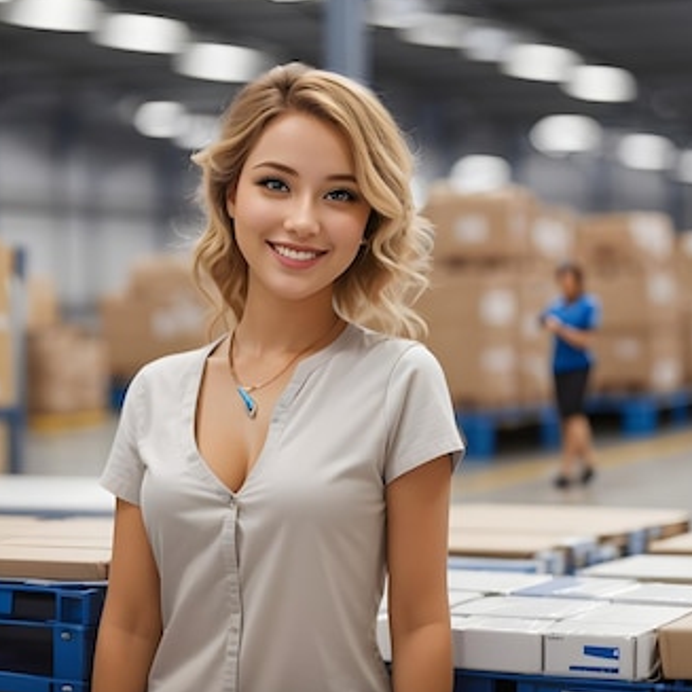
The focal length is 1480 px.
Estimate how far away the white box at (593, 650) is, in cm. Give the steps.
Endpoints: (543, 646), (657, 653)
True size ≈ 20.4 cm
Size in the image = √((657 − 543)² + (653 − 646)²) = 114 px
Depth = focal length × true size / size in the image = 1480 × 20.4 / 114 = 264.8 cm
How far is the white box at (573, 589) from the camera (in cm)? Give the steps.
Endpoints: (510, 593), (636, 581)
True size ≈ 28.4 cm
Size in the image = √((636 − 510)² + (593 − 581)²) = 127 px
Depth = focal length × true size / size in the image = 1480 × 28.4 / 127 = 331.0 cm
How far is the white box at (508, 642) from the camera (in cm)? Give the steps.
Endpoints: (452, 642), (543, 647)
True size ≈ 16.7 cm
Size in the image = √((543 − 452)² + (647 − 642)²) = 91 px
Depth = focal length × true size / size in the image = 1480 × 16.7 / 91 = 271.6 cm
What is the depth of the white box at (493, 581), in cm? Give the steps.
Endpoints: (447, 576), (549, 580)
True size ≈ 23.8 cm
Size in the image = √((549 − 447)² + (580 − 576)²) = 102 px
Depth = focal length × true size / size in the image = 1480 × 23.8 / 102 = 345.3 cm
